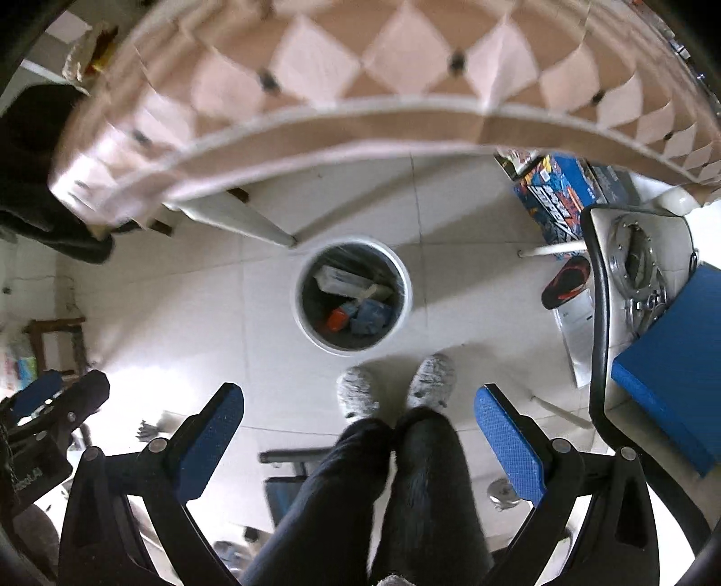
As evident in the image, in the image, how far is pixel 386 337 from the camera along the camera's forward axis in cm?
56.2

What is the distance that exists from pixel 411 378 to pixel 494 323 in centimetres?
30.8

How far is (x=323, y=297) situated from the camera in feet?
2.177

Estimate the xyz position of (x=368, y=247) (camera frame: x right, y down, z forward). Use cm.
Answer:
(1.5, -12.9, 56.9)

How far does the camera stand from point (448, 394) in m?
0.749

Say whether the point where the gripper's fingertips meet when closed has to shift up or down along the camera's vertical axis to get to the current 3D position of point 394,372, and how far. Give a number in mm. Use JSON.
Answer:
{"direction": "down", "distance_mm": 154}

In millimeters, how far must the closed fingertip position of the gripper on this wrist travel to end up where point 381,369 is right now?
720

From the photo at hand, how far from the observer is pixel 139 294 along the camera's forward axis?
0.954 metres

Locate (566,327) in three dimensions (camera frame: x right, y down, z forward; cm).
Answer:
(68.3, 5.8, 74.2)

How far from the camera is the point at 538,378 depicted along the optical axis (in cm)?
76.9

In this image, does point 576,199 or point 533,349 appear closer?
point 576,199

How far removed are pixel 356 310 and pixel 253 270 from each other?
0.412 meters

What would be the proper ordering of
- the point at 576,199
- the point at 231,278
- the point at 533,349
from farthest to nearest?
the point at 231,278 > the point at 533,349 > the point at 576,199

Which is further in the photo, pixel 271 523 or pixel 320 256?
pixel 271 523

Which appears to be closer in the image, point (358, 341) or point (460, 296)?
point (358, 341)

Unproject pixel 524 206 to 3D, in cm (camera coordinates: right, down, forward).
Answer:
(53.7, -34.1, 75.7)

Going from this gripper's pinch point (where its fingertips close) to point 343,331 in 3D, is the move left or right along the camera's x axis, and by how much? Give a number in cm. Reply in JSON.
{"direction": "left", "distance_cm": 4.4}

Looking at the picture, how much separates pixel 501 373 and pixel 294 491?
2.586 feet

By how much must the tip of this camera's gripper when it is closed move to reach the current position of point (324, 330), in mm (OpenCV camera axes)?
(-86, 10, 496)

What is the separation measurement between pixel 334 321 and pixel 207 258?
598 millimetres

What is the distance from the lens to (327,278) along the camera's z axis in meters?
0.610

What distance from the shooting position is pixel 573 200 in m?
0.510

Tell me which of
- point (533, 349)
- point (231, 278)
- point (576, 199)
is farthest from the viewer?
point (231, 278)

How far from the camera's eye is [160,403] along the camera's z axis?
37.77 inches

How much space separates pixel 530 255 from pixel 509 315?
0.199m

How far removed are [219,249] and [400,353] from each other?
0.719 metres

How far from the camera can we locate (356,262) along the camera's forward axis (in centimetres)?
69.2
